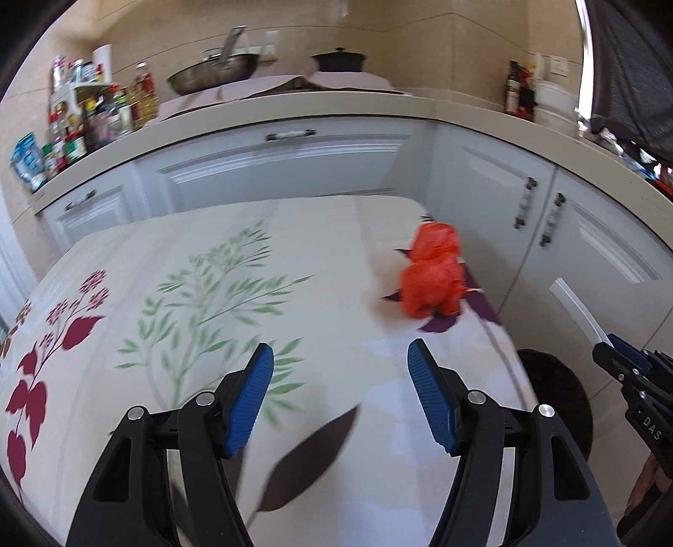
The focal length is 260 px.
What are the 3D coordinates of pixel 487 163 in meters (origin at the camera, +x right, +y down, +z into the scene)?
(0.353, -0.286, 0.496)

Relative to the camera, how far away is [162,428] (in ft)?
0.200

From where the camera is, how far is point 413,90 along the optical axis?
772mm

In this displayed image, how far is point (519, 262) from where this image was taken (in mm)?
488

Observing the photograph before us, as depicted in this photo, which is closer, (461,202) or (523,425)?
(523,425)

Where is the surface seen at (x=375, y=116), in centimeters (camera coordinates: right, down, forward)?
(9.1, -42.6, 55.8)

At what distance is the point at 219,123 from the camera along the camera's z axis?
1.463ft

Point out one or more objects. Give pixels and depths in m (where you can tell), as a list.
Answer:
- black pot (339, 59)
- packet (576, 309)
- black bin (555, 391)
- flowered tablecloth (189, 295): 0.232 m
- pan (215, 76)
- crumpled orange plastic bag (433, 272): 0.189 m

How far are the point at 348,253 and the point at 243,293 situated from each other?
0.392ft

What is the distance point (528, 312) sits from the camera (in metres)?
0.485

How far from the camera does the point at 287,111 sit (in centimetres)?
48.2

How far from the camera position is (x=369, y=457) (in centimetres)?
12.7

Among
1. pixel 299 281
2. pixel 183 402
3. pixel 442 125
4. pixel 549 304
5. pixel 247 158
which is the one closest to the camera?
pixel 183 402

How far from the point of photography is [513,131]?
37.1 centimetres

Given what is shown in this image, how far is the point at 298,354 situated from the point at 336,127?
570mm

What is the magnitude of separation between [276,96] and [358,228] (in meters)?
0.398

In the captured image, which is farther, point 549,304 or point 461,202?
point 461,202

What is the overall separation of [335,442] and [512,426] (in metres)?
0.107
